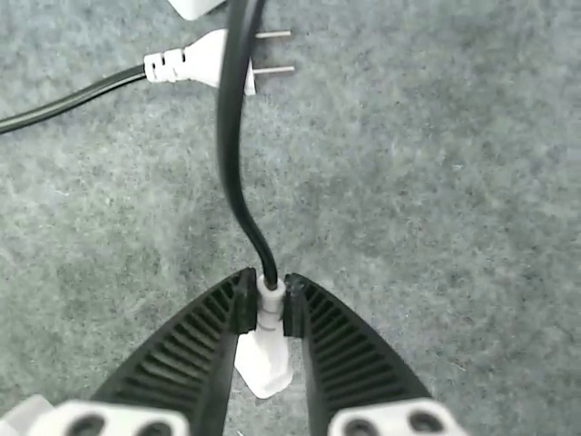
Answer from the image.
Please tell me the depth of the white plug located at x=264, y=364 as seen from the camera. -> About 14cm.
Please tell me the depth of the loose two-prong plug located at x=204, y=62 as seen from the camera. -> About 15cm.
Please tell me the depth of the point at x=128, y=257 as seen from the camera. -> About 17cm.
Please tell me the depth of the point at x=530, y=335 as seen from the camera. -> About 16cm.
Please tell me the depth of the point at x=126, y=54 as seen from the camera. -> About 16cm.
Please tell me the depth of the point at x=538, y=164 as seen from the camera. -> About 15cm.
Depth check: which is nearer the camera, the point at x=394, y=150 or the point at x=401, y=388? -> The point at x=401, y=388.
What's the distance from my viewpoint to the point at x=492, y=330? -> About 16cm.
